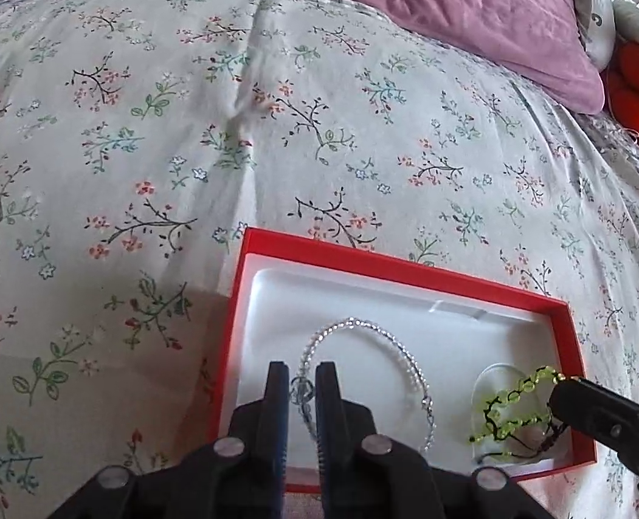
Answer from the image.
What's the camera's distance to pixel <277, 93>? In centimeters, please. approximately 25.1 centimeters
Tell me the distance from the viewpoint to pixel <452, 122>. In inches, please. approximately 12.0 inches
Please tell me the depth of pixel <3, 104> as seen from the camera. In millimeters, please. approximately 208 millimeters
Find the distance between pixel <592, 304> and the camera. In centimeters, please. approximately 26.4 centimeters
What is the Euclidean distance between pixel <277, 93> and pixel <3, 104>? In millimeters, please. approximately 234 millimeters
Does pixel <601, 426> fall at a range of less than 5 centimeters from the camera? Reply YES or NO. NO
